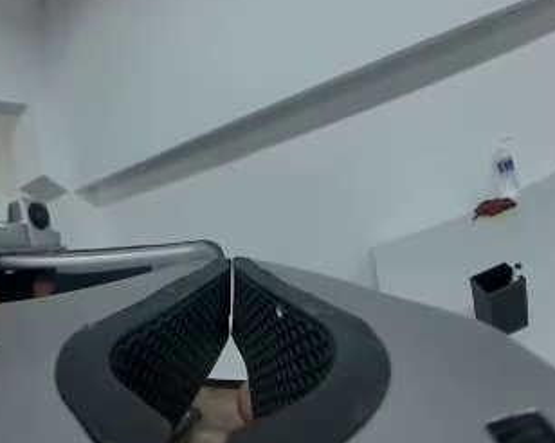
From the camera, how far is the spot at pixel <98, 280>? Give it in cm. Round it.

11 centimeters, roughly.

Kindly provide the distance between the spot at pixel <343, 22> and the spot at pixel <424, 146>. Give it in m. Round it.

I'd say 0.55 meters.

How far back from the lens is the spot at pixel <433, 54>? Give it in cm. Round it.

Approximately 85 centimeters.

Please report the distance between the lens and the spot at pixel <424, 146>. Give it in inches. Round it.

Its depth is about 38 inches.

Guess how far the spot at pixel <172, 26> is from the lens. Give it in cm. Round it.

I'd say 88 centimeters.

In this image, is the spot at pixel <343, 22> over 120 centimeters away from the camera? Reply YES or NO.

NO

